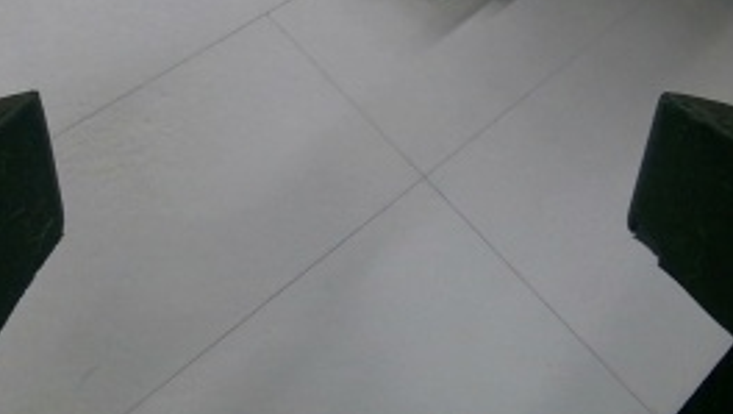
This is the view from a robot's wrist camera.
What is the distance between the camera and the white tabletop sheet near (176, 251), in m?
0.195 m
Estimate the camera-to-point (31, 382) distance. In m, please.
0.172 m
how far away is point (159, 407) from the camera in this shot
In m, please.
0.177 m
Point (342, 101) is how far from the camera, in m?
0.228 m
